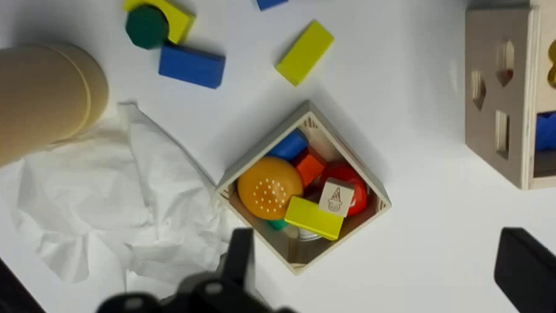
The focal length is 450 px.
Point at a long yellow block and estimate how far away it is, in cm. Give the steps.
Pixel: (314, 41)
Opposite edges: (285, 78), (324, 29)
Size in the image = sqrt((324 - 285)**2 + (78 - 29)**2) = 63 px
True size ~ 6.2 cm
Distance = focal length * true size / size in the image = 450 * 6.2 / 63 = 44.3 cm
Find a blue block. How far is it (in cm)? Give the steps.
Pixel: (192, 65)
Opposite edges: (160, 58), (222, 73)
Size in the image = sqrt((222 - 160)**2 + (73 - 58)**2) = 64 px
True size ~ 6.3 cm
Distance = focal length * true size / size in the image = 450 * 6.3 / 64 = 44.3 cm
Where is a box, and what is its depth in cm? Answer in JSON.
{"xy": [298, 253], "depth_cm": 51.5}
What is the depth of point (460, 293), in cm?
57.4
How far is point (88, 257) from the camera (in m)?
0.54
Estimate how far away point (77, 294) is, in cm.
57.2
